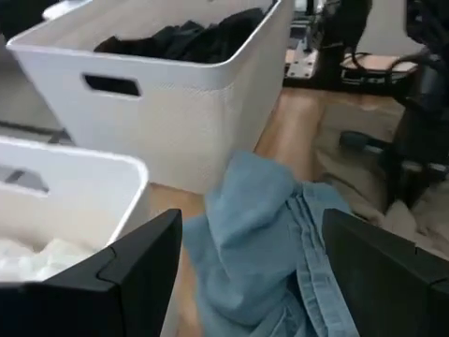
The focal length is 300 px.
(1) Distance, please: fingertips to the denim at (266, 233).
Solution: about 23.1 cm
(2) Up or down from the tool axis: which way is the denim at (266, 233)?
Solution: down
